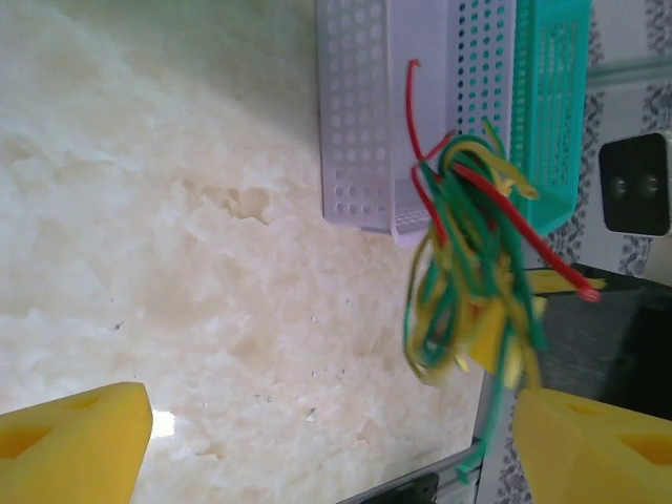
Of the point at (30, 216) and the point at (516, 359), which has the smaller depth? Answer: point at (516, 359)
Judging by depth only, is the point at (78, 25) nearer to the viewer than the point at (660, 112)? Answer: yes
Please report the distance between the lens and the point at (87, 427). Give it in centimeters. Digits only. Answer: 7.2
